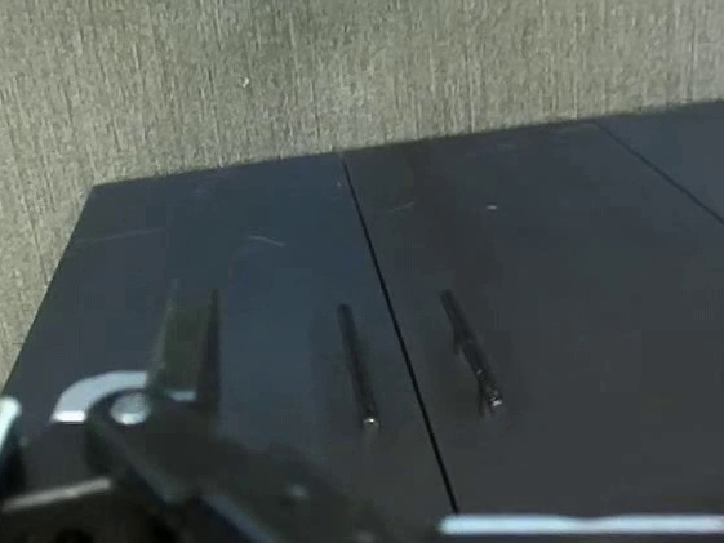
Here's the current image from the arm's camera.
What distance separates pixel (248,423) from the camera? About 0.66 meters.
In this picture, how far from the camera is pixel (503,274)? About 0.83 meters.
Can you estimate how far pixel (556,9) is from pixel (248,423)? About 0.80 meters.
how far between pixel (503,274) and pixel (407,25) About 0.51 meters.
